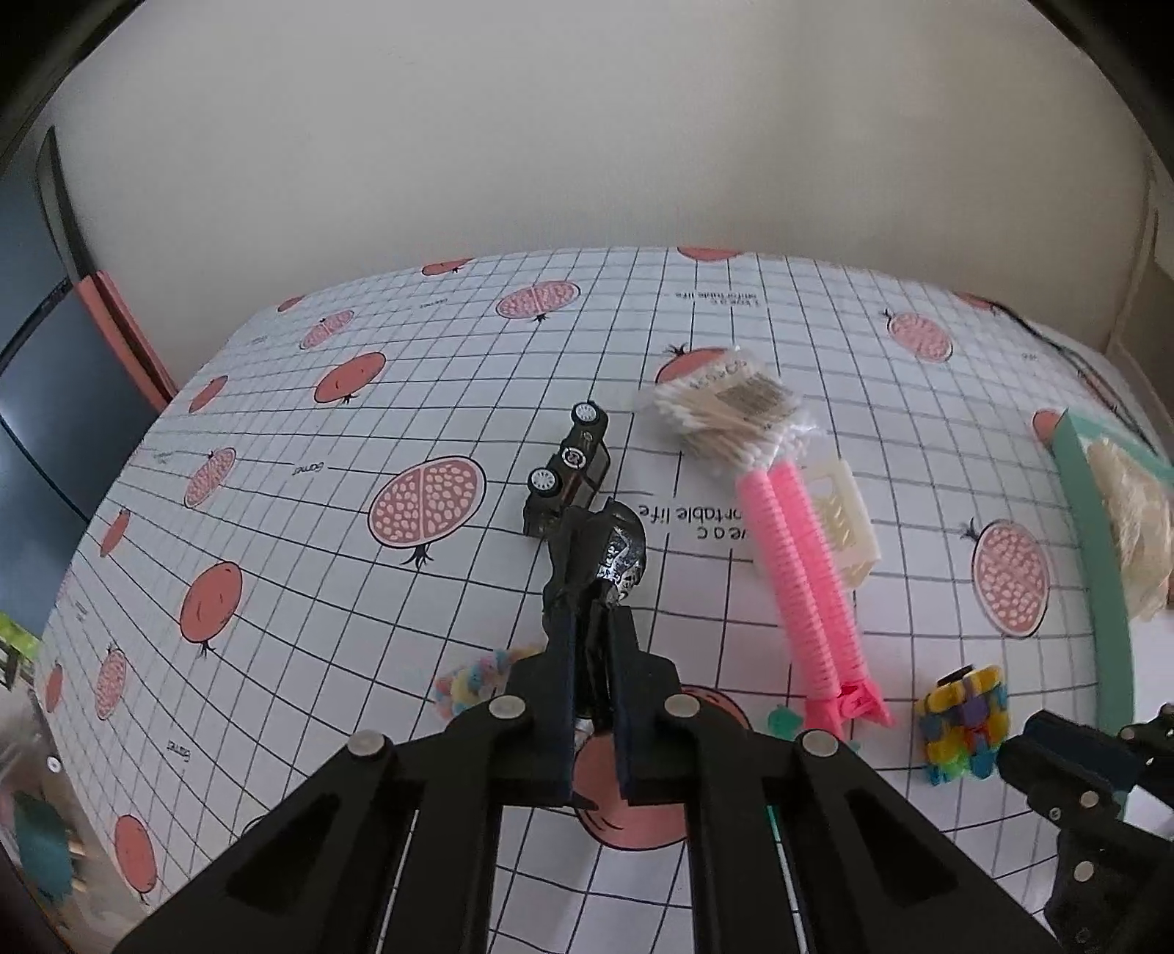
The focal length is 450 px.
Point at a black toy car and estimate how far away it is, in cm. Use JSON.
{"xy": [572, 475], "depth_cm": 19.6}
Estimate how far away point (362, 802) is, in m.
0.053
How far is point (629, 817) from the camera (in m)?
0.134
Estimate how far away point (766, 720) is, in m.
0.148
